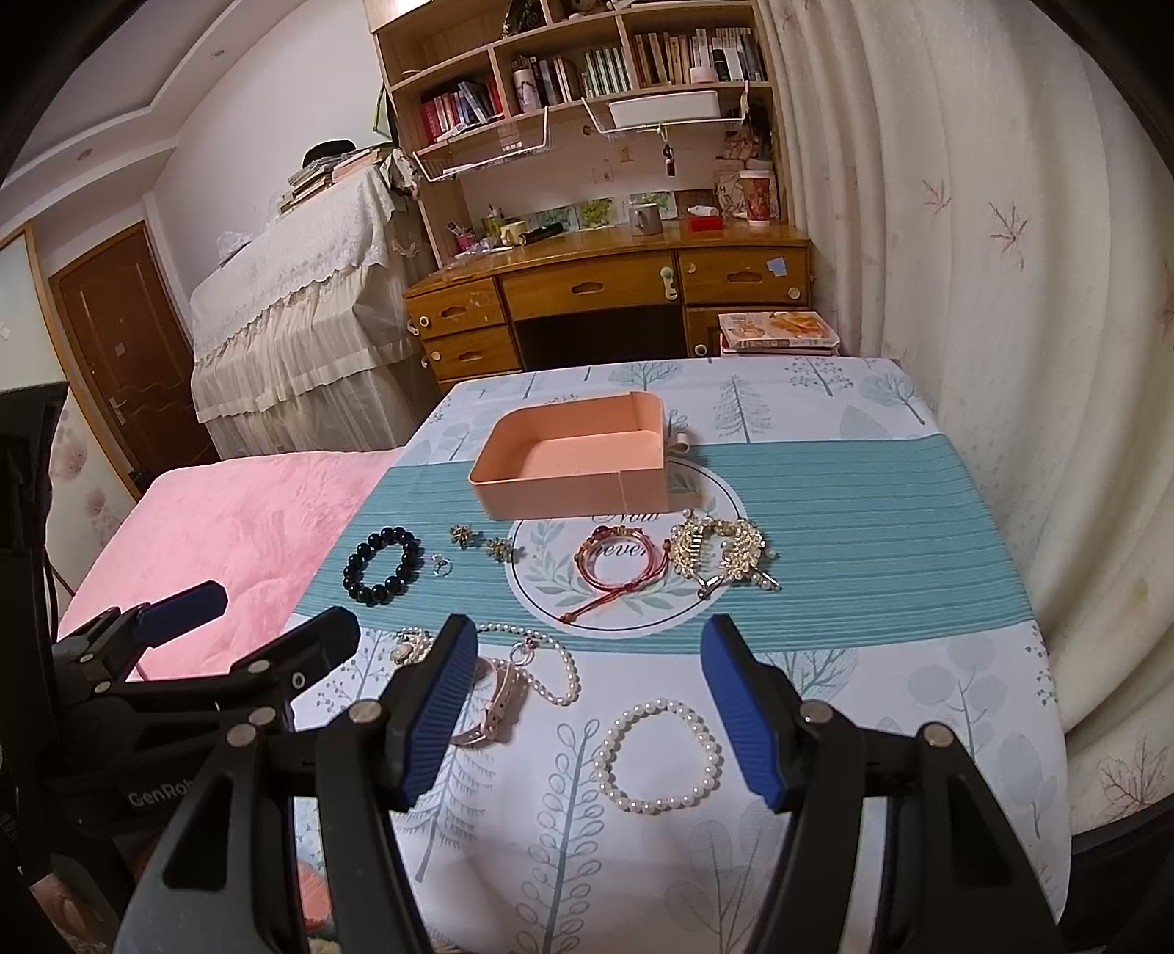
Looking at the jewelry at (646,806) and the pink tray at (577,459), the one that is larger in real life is the pink tray.
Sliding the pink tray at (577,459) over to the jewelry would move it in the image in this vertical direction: down.
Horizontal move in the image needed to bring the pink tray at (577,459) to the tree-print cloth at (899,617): right.
